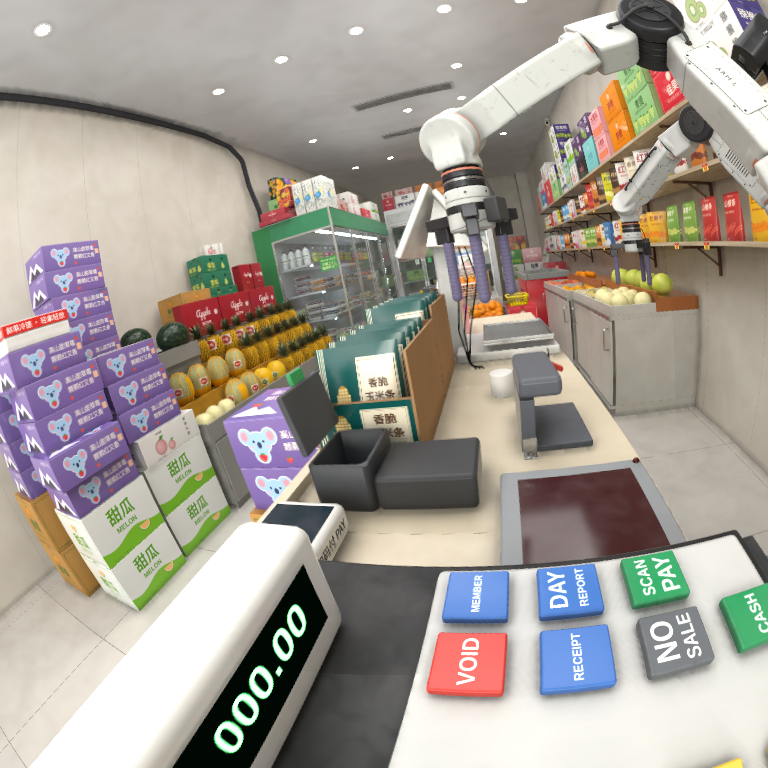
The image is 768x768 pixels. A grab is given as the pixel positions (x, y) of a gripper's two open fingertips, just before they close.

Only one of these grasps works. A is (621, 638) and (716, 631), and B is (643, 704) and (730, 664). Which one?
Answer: A

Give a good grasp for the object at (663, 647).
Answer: [[627, 659], [715, 637]]

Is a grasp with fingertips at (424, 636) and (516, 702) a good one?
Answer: Yes

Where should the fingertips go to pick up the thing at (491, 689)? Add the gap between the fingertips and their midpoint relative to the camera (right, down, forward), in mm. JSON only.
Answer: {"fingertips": [[408, 692], [523, 637]], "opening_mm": 71, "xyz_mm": [46, 152, 155]}

